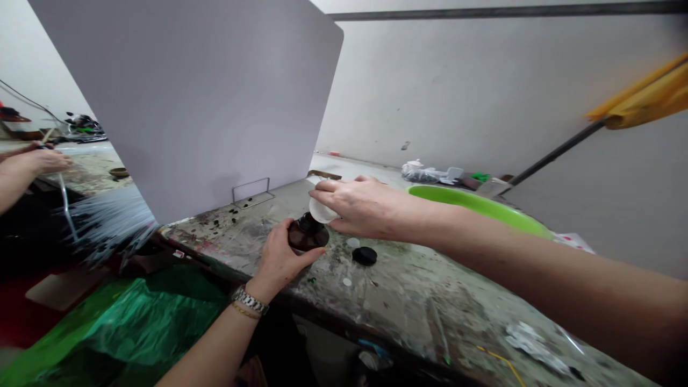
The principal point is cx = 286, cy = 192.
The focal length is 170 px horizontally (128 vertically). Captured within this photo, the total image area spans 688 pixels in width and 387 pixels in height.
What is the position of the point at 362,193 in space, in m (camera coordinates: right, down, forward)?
(0.081, 0.001, 0.179)

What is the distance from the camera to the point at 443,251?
0.134m

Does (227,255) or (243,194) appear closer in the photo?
(227,255)

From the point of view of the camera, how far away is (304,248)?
293mm

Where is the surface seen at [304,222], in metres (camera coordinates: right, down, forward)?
(0.030, 0.064, 0.276)

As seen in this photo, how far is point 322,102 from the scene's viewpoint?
55.8 cm

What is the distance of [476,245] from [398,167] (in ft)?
4.132

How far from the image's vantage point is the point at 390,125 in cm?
106.0

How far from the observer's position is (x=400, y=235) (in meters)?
0.149

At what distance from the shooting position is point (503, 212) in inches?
19.10

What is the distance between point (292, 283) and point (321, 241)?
0.455ft

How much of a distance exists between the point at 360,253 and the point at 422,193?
1.148 ft

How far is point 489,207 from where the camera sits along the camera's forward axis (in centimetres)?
49.9

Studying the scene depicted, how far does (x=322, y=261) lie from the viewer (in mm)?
382

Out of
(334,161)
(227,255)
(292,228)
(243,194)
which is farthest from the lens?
(334,161)

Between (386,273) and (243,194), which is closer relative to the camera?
(386,273)

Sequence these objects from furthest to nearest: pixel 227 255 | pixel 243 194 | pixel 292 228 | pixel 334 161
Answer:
1. pixel 334 161
2. pixel 243 194
3. pixel 227 255
4. pixel 292 228

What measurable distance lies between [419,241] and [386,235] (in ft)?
0.080

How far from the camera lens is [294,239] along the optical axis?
0.945 feet

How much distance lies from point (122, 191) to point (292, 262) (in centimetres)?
58.4

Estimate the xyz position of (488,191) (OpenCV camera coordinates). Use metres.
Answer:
(1.020, -0.013, 0.847)

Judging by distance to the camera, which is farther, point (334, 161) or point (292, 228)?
point (334, 161)

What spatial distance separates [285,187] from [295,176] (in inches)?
3.07
